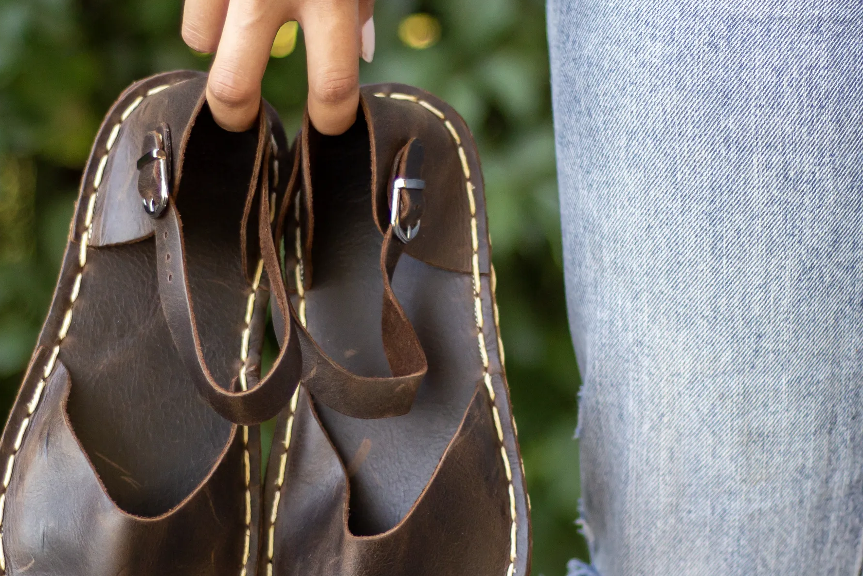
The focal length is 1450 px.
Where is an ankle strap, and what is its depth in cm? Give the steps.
Pixel: (182, 302)
Edge pixels: (161, 130), (249, 425)
Apparent size = sqrt((249 - 161)^2 + (425 - 130)^2) = 308 px
True size ≈ 11.6 cm
Depth = focal length * true size / apparent size = 1450 * 11.6 / 308 = 54.6 cm
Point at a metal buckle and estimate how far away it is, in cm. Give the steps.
Pixel: (162, 176)
Edge pixels: (157, 215), (164, 130)
Apparent size = sqrt((164 - 157)^2 + (215 - 130)^2) = 85 px
True size ≈ 3.4 cm
Depth = focal length * true size / apparent size = 1450 * 3.4 / 85 = 58.0 cm
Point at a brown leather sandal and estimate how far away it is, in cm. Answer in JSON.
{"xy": [144, 427], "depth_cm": 59.0}
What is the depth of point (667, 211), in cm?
54.9
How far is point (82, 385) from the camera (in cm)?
59.0
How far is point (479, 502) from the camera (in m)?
0.573
